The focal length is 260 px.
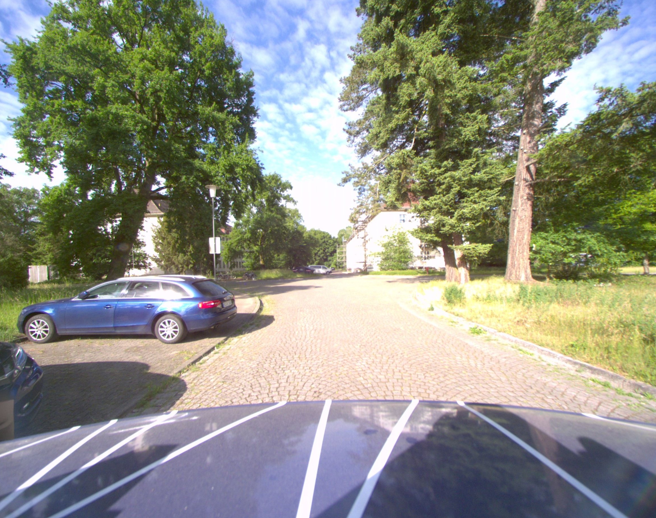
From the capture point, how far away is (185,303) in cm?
556

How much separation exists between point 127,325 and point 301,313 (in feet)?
16.9

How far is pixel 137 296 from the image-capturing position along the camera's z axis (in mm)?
5840

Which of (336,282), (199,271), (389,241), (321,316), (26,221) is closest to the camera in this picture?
(321,316)

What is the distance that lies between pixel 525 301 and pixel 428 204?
6.34 meters

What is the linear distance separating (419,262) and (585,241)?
127ft

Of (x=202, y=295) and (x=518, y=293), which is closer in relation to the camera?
(x=202, y=295)

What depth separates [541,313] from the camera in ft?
21.9

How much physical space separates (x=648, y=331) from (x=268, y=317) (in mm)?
8761

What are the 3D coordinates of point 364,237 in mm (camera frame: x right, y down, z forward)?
(9156, -5194, 63992)

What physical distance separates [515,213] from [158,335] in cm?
1519

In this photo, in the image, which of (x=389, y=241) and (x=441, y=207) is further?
(x=389, y=241)

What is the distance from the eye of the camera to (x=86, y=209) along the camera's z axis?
19.7m

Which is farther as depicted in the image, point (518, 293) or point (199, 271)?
point (199, 271)

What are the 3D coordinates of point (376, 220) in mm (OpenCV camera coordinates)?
(9824, -7680, 52521)

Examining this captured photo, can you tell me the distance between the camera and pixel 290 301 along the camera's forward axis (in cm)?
1259

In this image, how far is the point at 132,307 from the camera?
17.8 feet

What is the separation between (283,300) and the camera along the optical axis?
13.0 metres

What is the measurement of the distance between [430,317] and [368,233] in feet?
178

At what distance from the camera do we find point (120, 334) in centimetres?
533

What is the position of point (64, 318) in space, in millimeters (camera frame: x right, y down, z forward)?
(-5575, 1255, 5406)

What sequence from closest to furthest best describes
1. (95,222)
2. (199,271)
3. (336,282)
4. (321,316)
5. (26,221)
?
(321,316), (95,222), (336,282), (199,271), (26,221)

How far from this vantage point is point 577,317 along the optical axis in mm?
5865
